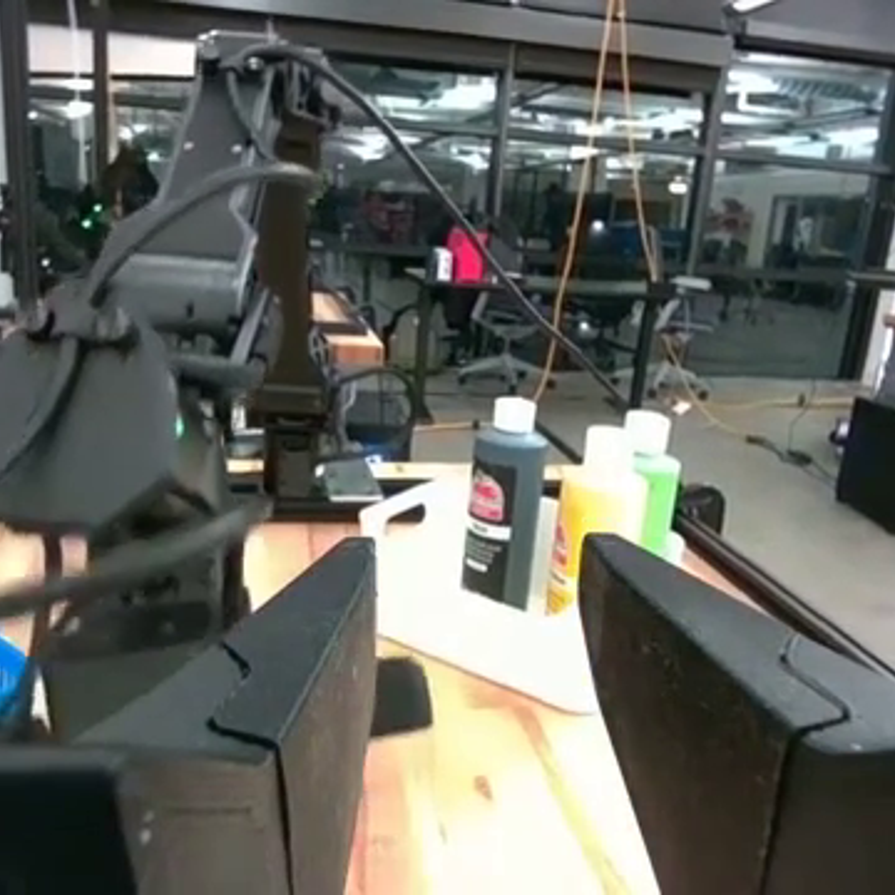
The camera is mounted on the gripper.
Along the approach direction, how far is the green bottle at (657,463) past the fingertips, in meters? About 0.379 meters
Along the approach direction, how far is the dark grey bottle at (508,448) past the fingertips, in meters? About 0.406 meters
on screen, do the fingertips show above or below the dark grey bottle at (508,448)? Below
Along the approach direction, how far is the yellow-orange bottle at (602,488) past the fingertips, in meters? About 0.320 meters
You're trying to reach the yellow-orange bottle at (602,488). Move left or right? Right
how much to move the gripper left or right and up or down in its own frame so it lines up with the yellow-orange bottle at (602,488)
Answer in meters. 0.092 meters right, 0.126 meters down
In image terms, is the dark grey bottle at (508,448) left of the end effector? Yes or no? No
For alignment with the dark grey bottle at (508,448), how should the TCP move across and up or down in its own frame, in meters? 0.048 meters right, 0.134 meters down
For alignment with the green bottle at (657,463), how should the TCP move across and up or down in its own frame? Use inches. 5.5 inches right, 5.3 inches down
